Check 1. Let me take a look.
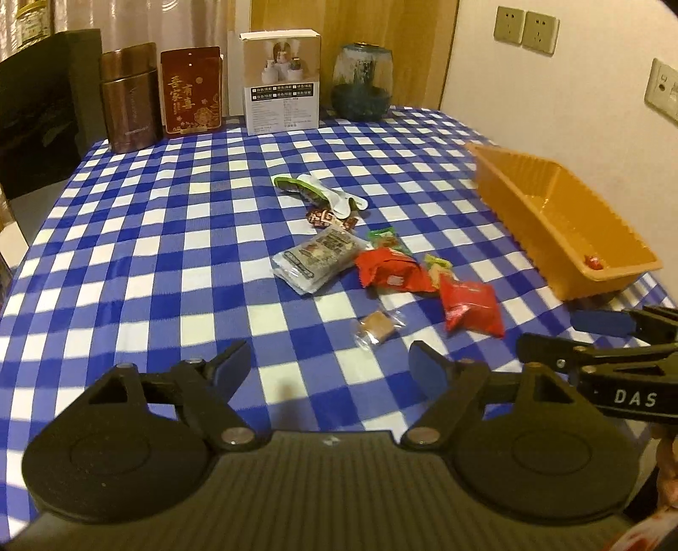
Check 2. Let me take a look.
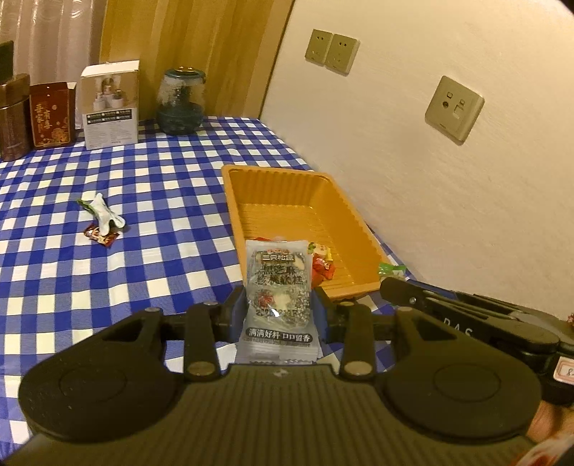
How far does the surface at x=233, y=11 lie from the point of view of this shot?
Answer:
0.535 m
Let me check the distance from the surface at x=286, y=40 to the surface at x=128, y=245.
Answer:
0.689 m
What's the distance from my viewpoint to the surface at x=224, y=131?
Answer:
0.689 m
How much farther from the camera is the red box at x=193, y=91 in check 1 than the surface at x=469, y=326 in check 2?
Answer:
0.352 m
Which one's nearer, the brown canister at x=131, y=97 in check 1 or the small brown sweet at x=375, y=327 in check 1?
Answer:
The small brown sweet
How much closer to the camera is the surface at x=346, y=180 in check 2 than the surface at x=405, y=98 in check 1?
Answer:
0.143 m
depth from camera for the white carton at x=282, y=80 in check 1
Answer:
0.466 m
